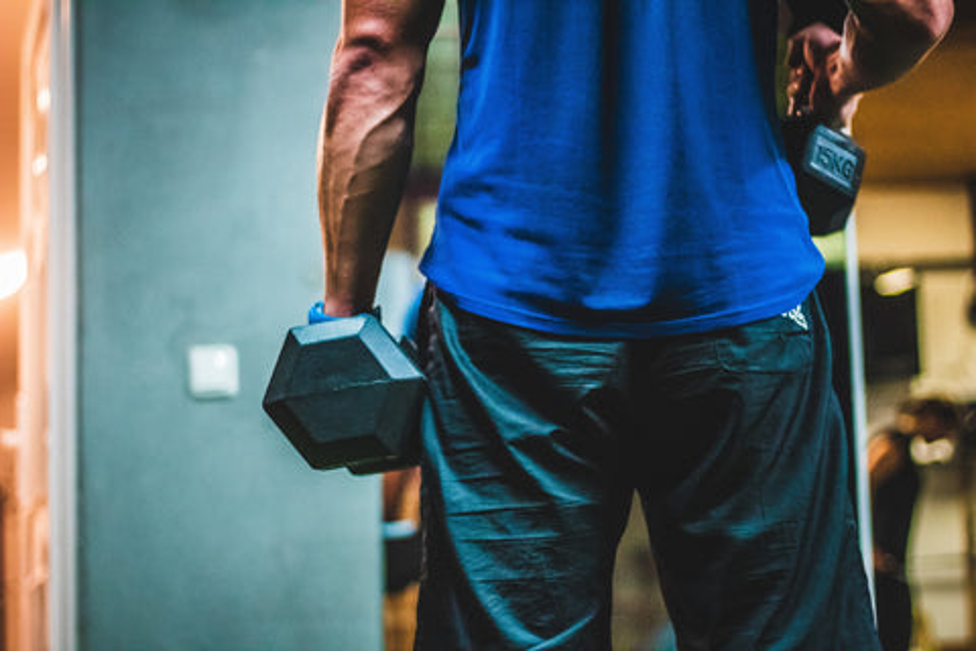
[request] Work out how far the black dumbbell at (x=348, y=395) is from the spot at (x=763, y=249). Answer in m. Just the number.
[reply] 0.372
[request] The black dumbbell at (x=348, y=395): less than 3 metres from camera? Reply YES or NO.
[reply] YES
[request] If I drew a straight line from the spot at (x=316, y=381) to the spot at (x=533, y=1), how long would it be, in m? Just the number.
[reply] 0.372
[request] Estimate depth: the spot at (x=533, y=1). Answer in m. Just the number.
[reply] 1.156
